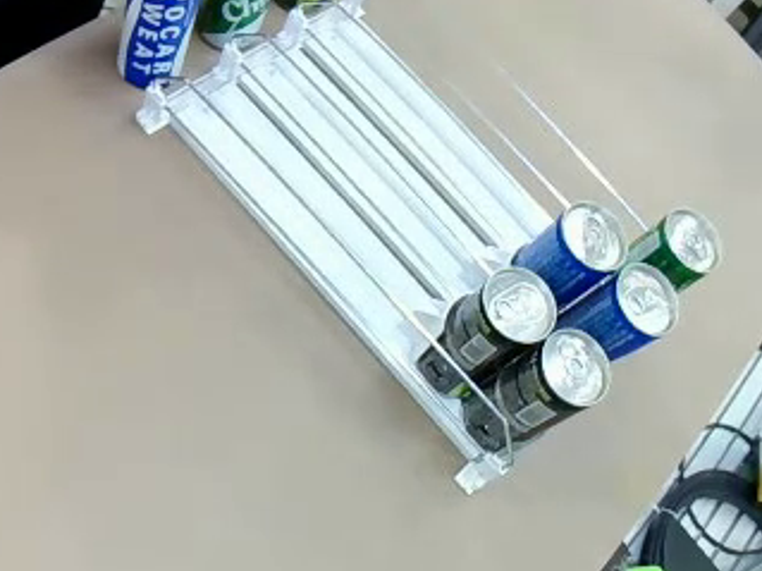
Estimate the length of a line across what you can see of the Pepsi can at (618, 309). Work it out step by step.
Actual span ≈ 4.8 cm
Edges: (600, 284), (643, 342)
Span in the image = √((643 − 600)² + (342 − 284)²) = 72 px
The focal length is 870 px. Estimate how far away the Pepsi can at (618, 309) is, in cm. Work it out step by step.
Depth = focal length × actual span / span in the image = 870 × 4.8 / 72 = 58.0 cm
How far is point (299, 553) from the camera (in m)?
0.568
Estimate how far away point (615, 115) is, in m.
0.800
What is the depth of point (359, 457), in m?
0.603
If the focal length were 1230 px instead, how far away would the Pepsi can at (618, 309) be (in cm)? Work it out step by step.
Depth = focal length × actual span / span in the image = 1230 × 4.8 / 72 = 82.0 cm
